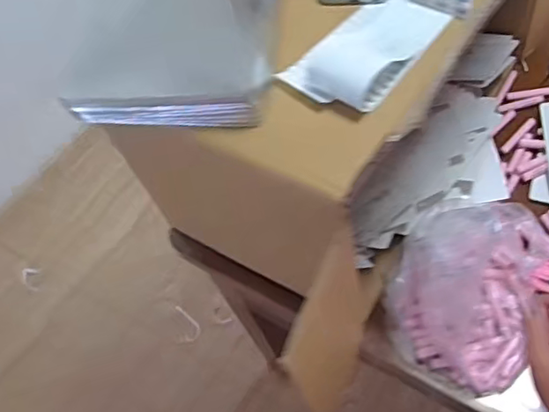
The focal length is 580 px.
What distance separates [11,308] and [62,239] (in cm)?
27.9

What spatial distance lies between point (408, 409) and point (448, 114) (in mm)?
879

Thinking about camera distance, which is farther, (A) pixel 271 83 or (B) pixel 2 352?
(B) pixel 2 352

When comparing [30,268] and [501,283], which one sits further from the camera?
[30,268]

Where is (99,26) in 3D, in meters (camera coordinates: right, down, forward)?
(-0.514, -0.546, 1.976)

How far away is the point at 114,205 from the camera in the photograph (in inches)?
84.98

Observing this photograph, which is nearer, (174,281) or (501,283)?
(501,283)

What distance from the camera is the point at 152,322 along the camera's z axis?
1818mm

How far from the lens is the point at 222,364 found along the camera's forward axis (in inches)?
67.17

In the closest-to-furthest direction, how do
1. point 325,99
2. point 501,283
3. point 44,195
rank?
point 325,99
point 501,283
point 44,195

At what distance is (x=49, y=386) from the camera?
182.1 centimetres

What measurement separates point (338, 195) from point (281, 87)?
0.489 feet

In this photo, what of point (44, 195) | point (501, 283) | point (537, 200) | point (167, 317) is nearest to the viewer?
point (501, 283)

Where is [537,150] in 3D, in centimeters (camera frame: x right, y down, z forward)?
(43.6, -9.5, 90.6)

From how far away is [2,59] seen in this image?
6.421 feet

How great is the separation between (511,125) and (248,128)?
1.818 ft

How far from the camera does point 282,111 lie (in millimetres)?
606

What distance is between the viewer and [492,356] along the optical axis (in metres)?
0.724

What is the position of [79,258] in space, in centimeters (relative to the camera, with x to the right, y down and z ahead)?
(-59.1, 17.1, 199.1)

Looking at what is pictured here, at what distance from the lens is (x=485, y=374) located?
72.2 centimetres

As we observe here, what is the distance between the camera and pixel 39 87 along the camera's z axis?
6.627 ft

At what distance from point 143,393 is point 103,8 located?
1171mm

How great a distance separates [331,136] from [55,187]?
168.6 centimetres
